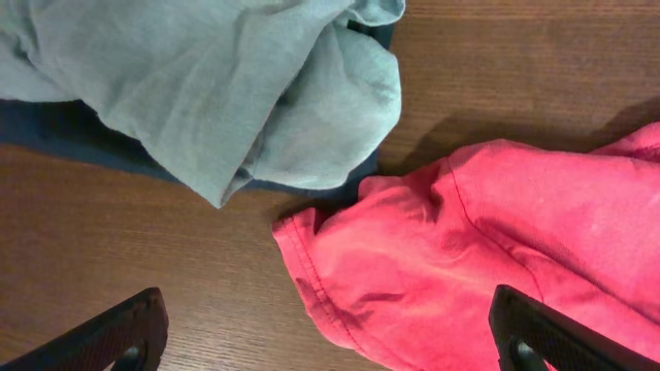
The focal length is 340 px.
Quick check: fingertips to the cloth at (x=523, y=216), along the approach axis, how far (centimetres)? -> around 8.1 cm
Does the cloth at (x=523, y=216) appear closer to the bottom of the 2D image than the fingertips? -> no
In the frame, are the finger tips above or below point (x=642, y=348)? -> above
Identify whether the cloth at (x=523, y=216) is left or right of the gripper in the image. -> right
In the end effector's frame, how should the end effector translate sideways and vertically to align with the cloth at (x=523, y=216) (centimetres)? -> right 10.3 cm, then down 2.0 cm
